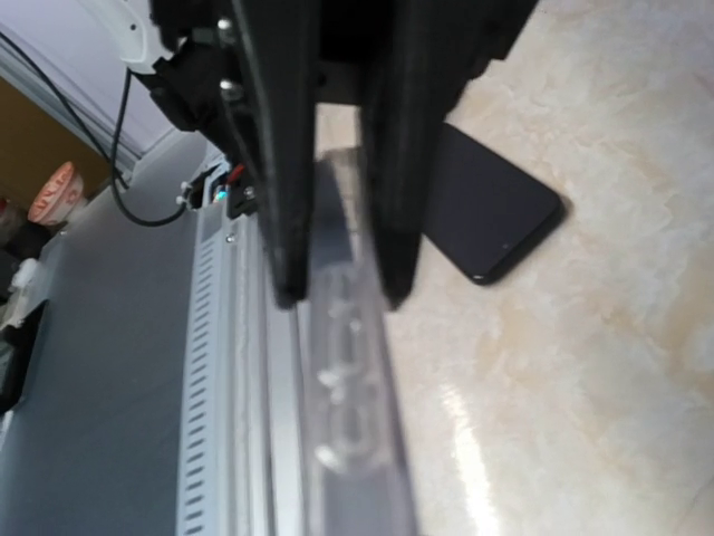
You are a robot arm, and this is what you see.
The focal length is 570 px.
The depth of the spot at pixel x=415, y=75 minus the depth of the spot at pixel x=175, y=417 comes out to -0.323 m.
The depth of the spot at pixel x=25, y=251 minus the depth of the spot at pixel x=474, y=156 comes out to 0.504 m.
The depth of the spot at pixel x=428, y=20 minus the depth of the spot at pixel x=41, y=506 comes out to -0.380 m.
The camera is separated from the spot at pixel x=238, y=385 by 0.400 m.
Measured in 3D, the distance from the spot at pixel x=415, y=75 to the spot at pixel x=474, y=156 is 0.282 m.
